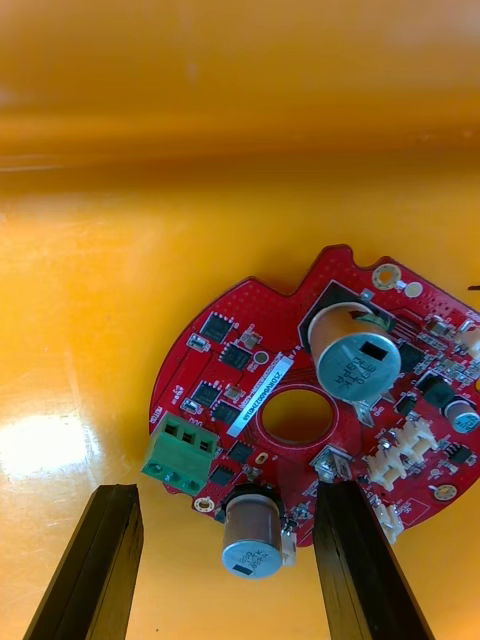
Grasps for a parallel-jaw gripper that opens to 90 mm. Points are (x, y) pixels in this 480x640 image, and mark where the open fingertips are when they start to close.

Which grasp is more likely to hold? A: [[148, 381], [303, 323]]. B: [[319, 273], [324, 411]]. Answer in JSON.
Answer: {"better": "B", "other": "finger_hits_object"}

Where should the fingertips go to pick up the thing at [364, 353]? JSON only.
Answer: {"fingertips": [[271, 380], [431, 304]]}

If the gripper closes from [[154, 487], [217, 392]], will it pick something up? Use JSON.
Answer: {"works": true}

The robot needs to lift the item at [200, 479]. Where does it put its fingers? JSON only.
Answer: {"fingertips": [[122, 418], [238, 467]]}

